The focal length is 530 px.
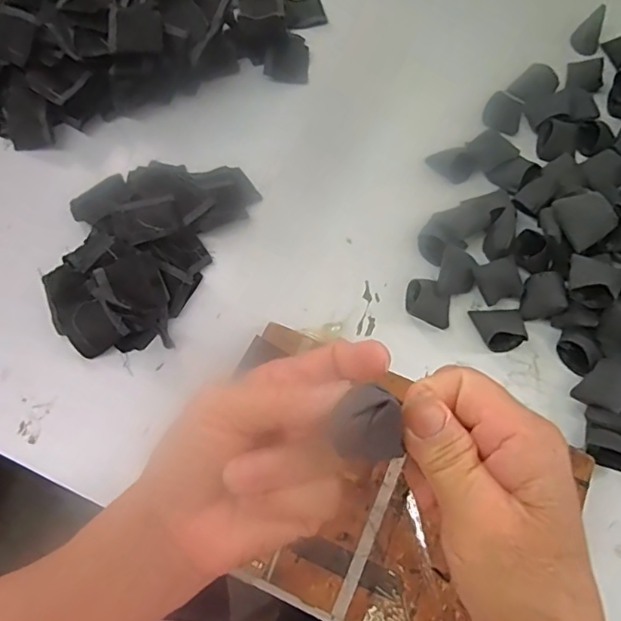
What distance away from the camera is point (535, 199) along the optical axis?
0.472m

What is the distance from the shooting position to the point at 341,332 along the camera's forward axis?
0.451 metres

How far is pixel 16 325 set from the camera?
0.469 metres

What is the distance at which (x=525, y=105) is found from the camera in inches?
21.18

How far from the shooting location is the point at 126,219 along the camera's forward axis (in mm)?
466

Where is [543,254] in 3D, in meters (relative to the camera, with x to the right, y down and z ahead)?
(0.195, -0.047, 0.446)

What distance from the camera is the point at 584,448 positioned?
40.6 centimetres

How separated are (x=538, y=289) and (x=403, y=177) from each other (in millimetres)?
168

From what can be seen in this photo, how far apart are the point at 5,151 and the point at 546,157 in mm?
539

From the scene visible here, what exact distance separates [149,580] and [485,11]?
24.34 inches

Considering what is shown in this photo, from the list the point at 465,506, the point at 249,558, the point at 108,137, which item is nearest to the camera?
the point at 465,506

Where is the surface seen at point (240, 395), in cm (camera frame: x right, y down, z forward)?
(-2.7, 3.2, 20.3)

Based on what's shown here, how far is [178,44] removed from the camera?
0.513m

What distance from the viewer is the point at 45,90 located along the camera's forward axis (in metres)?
0.503

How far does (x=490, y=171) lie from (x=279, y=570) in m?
0.392

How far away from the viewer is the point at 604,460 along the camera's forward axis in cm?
40.3

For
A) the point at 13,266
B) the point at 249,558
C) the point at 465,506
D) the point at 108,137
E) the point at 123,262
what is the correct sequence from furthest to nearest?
the point at 108,137
the point at 13,266
the point at 123,262
the point at 249,558
the point at 465,506

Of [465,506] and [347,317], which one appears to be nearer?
[465,506]

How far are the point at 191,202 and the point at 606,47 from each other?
0.466 meters

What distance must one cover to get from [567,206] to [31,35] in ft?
1.691

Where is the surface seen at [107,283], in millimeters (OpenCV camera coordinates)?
(-166, -22, 437)

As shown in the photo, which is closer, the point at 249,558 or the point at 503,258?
the point at 249,558

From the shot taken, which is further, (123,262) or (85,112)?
(85,112)
